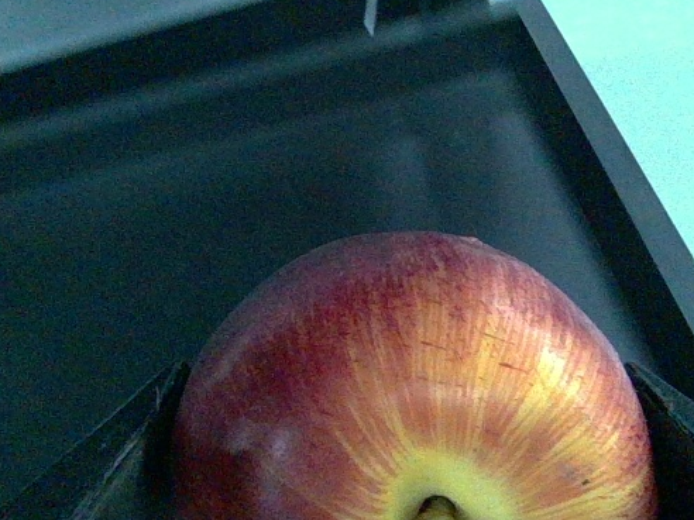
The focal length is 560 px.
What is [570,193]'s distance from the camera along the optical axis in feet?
1.56

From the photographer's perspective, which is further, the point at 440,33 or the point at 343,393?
the point at 440,33

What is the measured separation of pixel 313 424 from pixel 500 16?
20.55 inches

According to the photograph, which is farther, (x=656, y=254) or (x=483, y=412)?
(x=656, y=254)

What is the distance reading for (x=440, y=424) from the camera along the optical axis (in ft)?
0.22

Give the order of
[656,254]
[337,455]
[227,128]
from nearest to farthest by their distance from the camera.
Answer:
[337,455], [656,254], [227,128]

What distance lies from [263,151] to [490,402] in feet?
1.71

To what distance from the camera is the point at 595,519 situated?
0.07 meters

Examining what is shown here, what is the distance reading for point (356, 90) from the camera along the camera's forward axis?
0.55 m

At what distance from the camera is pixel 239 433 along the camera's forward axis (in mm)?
70

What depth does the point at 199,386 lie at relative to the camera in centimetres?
7.9

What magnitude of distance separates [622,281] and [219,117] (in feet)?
1.28

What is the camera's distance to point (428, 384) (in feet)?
0.22

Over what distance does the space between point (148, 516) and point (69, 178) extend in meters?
0.58

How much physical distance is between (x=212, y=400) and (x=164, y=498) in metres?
0.02

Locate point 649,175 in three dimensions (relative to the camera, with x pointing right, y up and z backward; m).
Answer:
(0.264, 0.074, -0.481)

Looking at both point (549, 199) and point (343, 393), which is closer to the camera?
point (343, 393)

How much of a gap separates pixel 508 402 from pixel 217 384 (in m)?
0.04

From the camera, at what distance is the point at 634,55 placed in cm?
55.0

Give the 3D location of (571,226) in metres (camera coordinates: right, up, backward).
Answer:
(0.189, 0.029, -0.466)

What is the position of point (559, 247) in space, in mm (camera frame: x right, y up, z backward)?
(176, 11, -461)

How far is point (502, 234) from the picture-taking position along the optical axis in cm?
47.7

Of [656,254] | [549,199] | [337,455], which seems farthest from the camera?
[549,199]
